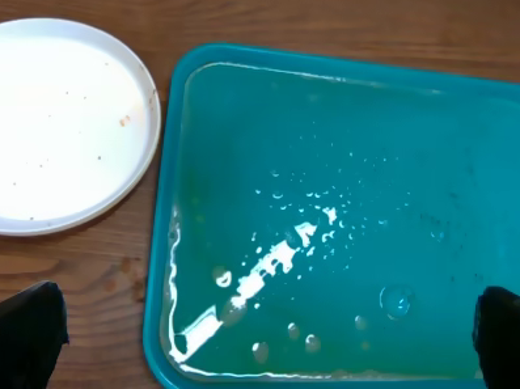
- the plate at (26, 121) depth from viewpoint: 35.0 cm.
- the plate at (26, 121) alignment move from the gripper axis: Left by 20.1 cm, down by 5.7 cm.
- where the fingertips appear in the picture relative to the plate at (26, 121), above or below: Below.
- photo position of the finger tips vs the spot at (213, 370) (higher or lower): Higher.
